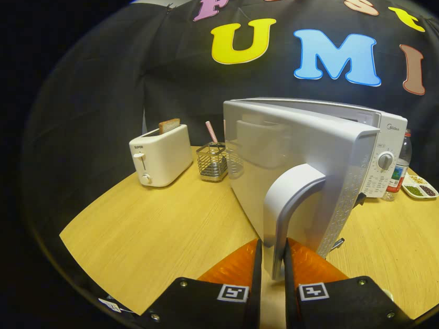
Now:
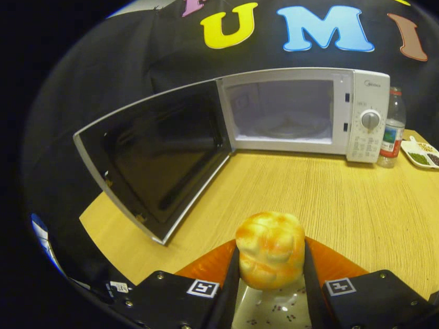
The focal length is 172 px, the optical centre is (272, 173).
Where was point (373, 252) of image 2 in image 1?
[395, 270]
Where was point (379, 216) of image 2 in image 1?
[393, 244]
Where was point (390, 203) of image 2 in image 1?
[398, 231]
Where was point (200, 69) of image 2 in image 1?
[199, 84]
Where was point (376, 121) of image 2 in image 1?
[390, 162]
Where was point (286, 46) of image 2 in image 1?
[297, 73]
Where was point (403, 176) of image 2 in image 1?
[403, 207]
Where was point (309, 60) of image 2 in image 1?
[316, 90]
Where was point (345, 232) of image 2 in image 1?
[371, 260]
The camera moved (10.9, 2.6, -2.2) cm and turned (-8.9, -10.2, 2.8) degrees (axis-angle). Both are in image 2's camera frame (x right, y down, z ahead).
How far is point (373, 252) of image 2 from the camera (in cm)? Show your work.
Same point in image 1: (395, 270)
Lens distortion: too large to triangulate
Estimated depth ≈ 19.8 cm
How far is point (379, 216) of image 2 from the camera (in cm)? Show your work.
Same point in image 1: (393, 244)
Lens distortion: too large to triangulate
Estimated depth ≈ 25.2 cm
